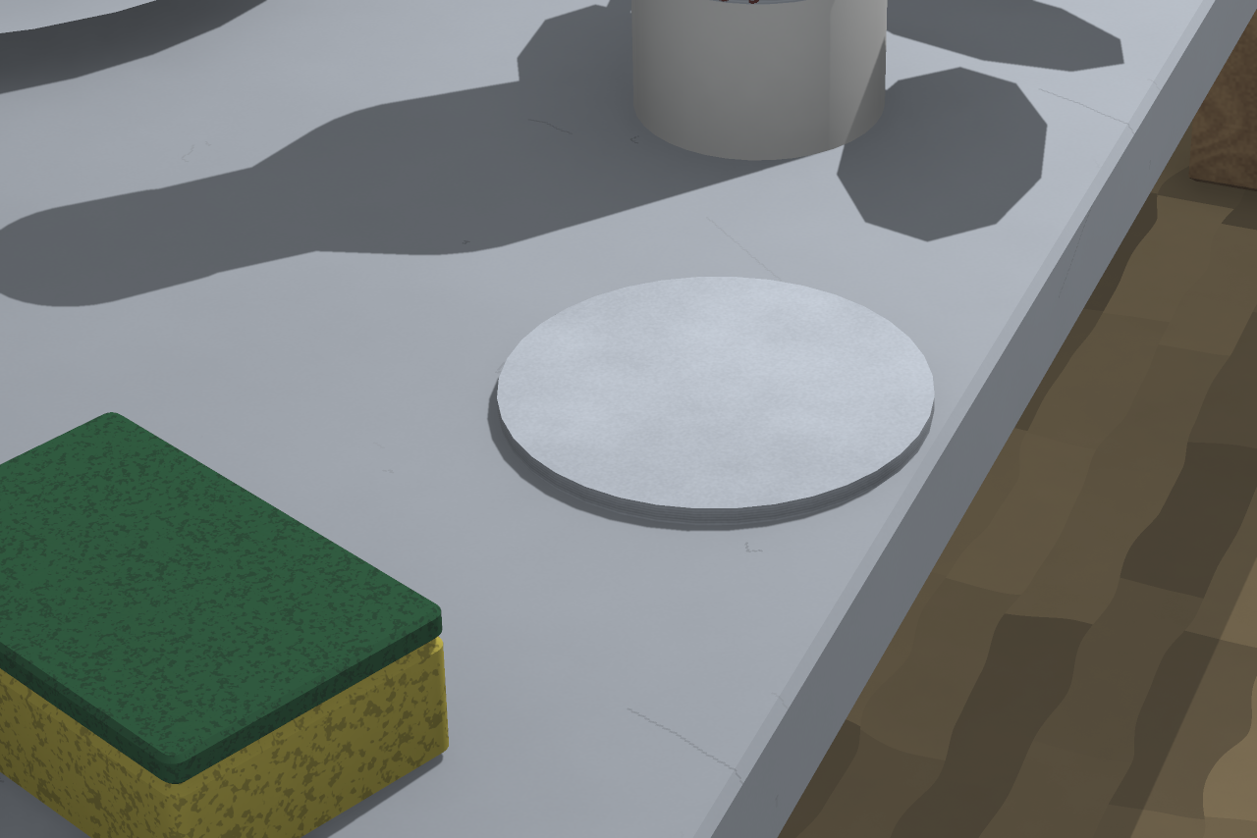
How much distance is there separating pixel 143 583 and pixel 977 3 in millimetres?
342

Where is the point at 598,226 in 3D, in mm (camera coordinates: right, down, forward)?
(-7, -43, 809)

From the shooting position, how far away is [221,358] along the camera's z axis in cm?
76.4

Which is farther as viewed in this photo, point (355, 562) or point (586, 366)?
point (586, 366)

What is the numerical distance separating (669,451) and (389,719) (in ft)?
0.377

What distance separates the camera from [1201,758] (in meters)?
1.772

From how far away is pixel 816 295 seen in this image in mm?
774

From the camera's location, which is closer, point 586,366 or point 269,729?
point 269,729

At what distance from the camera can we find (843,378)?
2.445 ft

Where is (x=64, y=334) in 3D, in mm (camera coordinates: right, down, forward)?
(-121, -18, 774)

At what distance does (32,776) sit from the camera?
2.078 feet

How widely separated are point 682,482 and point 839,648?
0.051 metres

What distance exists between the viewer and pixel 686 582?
691 millimetres

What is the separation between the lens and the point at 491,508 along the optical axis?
0.714 m

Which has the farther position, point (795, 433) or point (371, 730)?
point (795, 433)

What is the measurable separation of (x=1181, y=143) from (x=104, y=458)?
1.707 metres

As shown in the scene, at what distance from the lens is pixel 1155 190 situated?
2256 millimetres

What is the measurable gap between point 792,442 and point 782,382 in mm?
23

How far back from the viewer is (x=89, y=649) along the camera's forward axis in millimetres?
622

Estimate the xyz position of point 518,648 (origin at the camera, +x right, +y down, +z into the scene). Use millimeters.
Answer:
(-21, 43, 674)

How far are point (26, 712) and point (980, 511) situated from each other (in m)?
1.365
